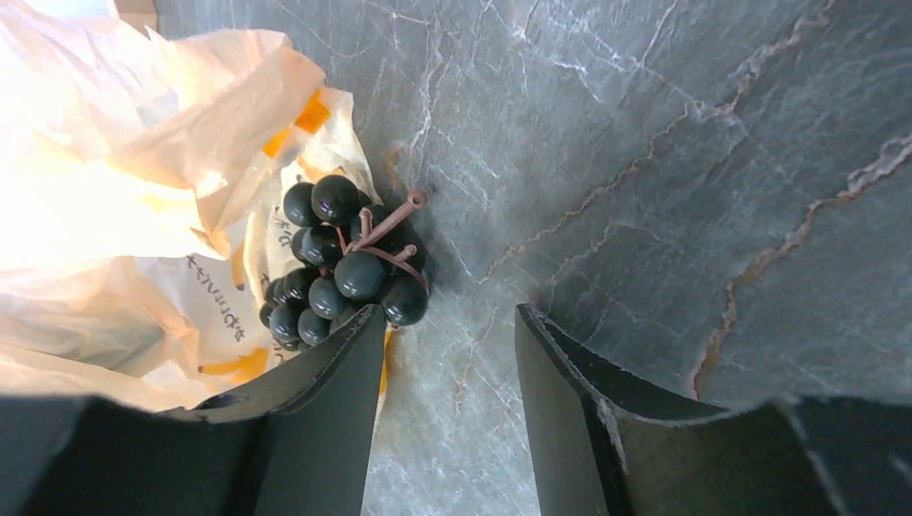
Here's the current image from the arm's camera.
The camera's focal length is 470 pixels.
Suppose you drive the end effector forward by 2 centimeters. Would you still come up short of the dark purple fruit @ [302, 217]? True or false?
true
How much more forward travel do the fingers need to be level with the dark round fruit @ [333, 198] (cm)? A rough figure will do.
5
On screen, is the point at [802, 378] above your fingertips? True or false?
false
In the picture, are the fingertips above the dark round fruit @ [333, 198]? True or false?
false
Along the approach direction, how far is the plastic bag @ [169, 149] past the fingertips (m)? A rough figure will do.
0.02
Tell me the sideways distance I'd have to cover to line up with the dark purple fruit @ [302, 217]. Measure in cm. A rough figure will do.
6 left
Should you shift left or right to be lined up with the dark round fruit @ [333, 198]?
left
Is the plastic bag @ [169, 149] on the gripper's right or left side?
left
